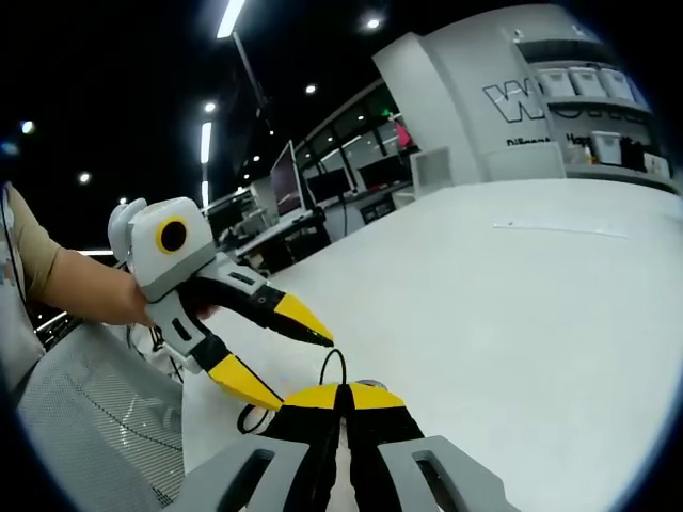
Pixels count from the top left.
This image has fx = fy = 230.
What's the depth of the monitor near (286, 176) in this frame in metres? Roughly is fine. Number only.
0.7
Estimate depth: the surface at (524, 187). Answer in metres. Roughly is fine. Number only.
0.6
Checking: how far is the surface at (245, 227) from my camera right now in metres? Roughly is fine. Number only.
3.6
If I'm looking through this camera, how far away is the surface at (208, 141) in metres? Roughly is fine. Number only.
2.3
Which is nearest the camera out of the surface at (215, 168) and the surface at (437, 388)?
surface at (437, 388)
What distance is the surface at (348, 132) from the camera at in metres? Roughly is fine. Number only.
3.5
